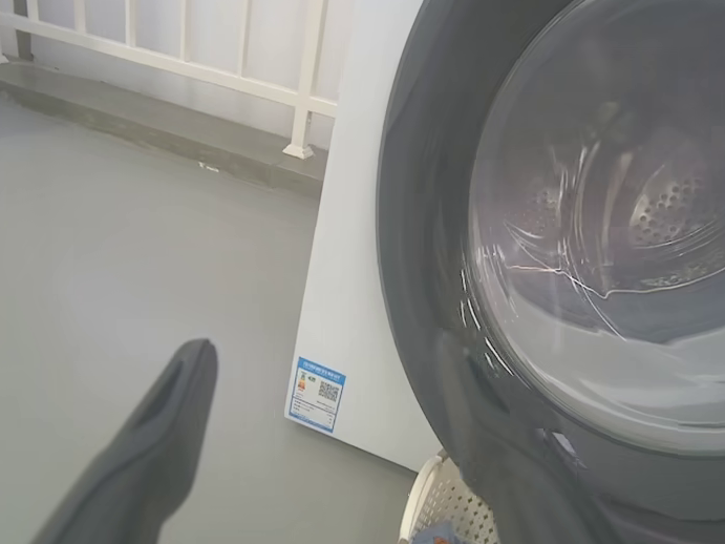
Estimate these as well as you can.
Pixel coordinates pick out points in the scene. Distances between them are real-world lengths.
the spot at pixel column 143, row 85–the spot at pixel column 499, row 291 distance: 155.7cm
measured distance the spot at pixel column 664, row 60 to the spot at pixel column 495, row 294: 25.9cm
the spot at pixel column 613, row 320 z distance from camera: 54.7cm
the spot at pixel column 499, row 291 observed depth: 56.0cm
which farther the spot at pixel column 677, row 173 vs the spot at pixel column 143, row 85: the spot at pixel column 143, row 85
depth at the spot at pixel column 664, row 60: 44.4cm
